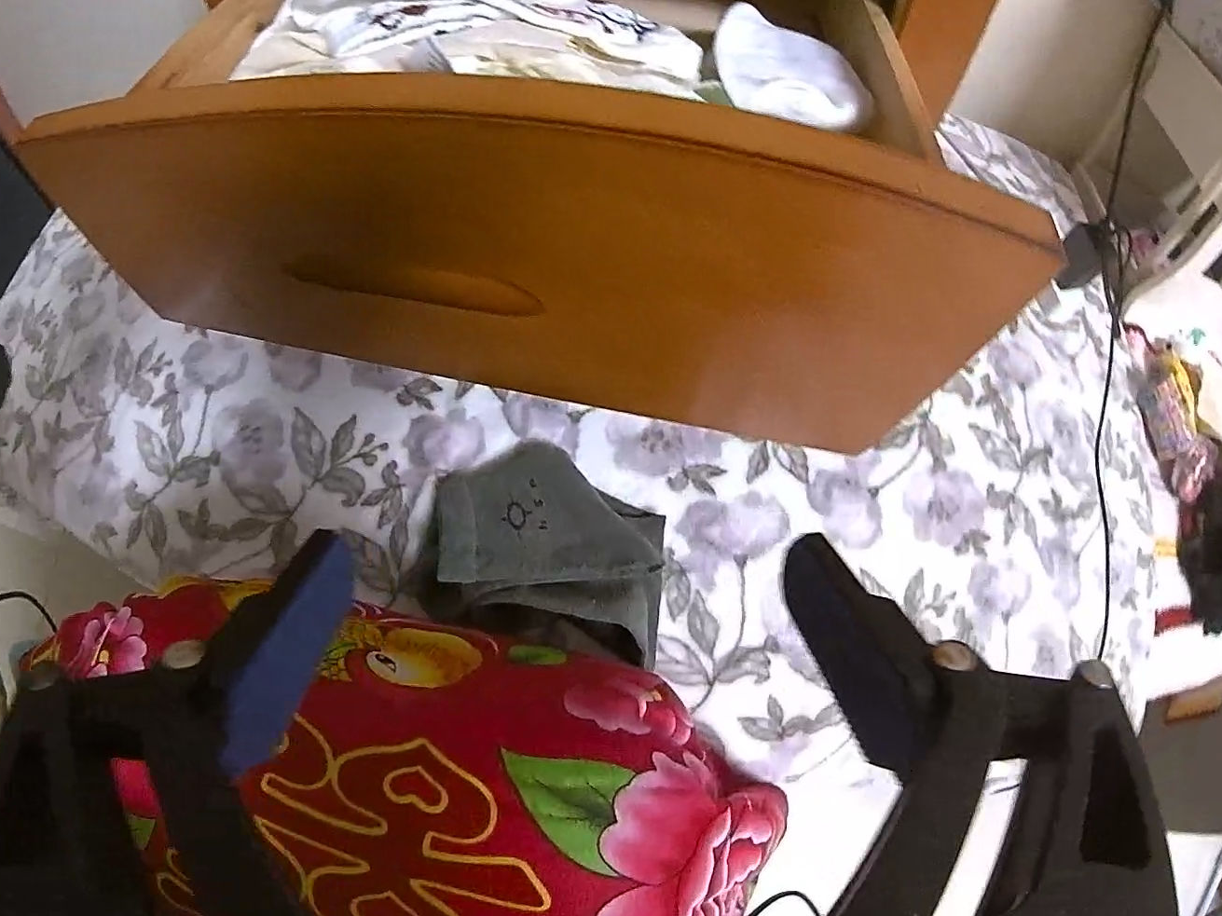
Since the grey cloth seen at (524, 542) won't move, the drawer seen at (731, 269) must go to the left in the image to meet it.
the depth move for the drawer seen at (731, 269) to reach the grey cloth seen at (524, 542), relative to the camera, is farther
In this shot, the vertical image direction of the drawer seen at (731, 269) with respect to the grey cloth seen at (524, 542) is up.
